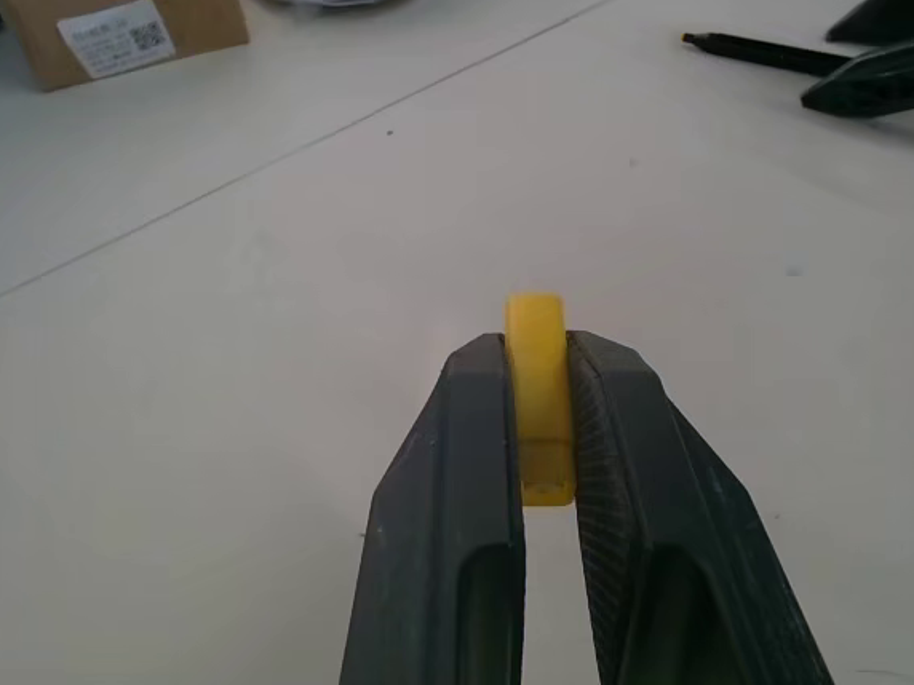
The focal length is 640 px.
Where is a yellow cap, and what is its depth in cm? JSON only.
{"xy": [536, 318], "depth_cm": 9.5}
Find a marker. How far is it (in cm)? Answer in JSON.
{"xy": [756, 53], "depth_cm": 30.4}
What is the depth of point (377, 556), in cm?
6.0
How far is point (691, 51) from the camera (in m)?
0.322
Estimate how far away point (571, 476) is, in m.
0.087
